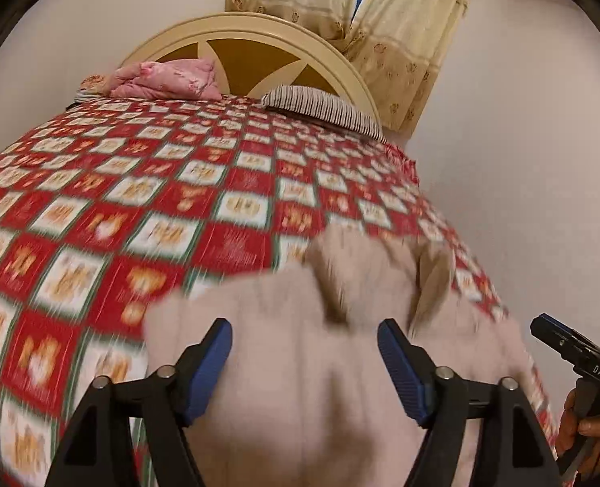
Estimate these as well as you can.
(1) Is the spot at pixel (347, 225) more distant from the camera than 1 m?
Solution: No.
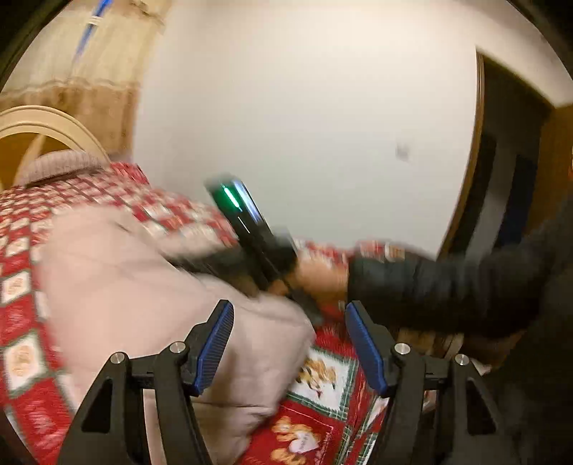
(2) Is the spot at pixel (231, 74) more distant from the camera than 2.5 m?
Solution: No.
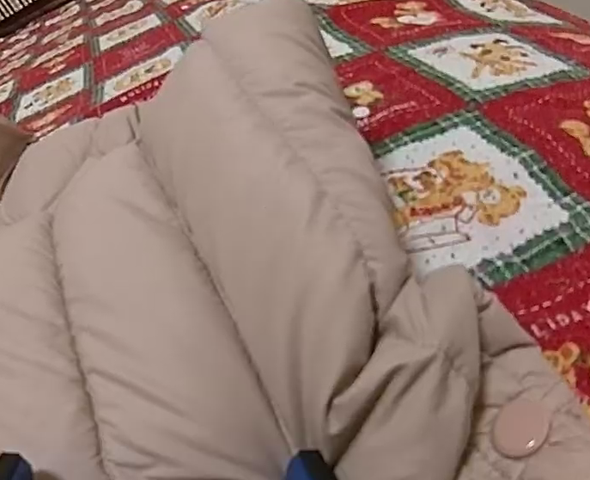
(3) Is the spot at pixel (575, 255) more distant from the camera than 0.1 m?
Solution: Yes.
